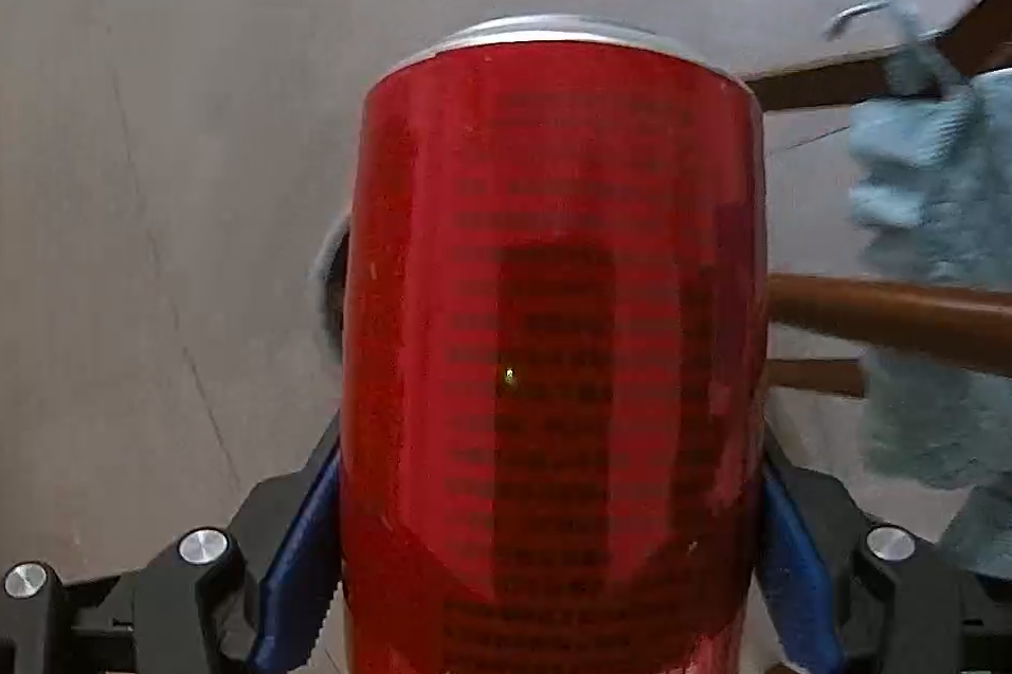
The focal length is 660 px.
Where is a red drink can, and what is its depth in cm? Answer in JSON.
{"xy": [552, 386], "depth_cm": 7.9}
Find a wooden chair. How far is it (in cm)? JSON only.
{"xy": [917, 312], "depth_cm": 43.6}
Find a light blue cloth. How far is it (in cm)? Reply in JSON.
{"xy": [938, 259], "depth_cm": 44.8}
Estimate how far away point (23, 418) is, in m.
0.66
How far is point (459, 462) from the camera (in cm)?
7.9
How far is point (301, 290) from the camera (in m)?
0.75
